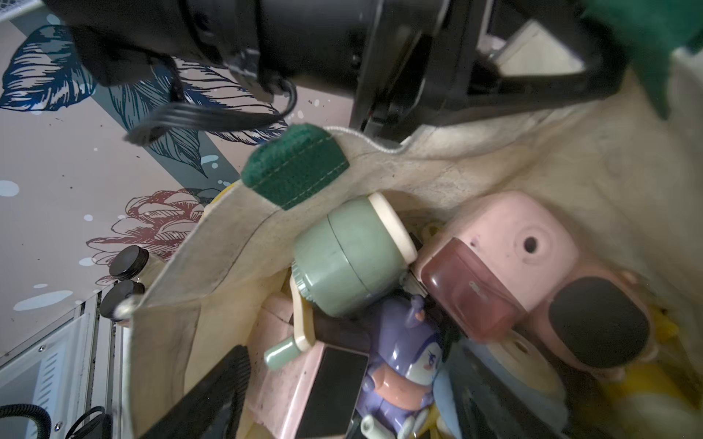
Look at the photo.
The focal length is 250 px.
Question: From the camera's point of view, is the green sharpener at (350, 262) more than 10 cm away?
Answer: Yes

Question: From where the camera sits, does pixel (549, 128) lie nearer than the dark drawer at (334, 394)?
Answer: Yes

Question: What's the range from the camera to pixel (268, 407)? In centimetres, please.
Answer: Its depth is about 14.2 cm.

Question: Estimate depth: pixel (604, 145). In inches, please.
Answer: Roughly 5.1 in from the viewpoint.

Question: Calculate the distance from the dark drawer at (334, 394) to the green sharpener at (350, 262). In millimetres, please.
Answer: Approximately 77 mm.

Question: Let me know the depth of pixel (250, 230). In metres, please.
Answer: The depth is 0.120 m.

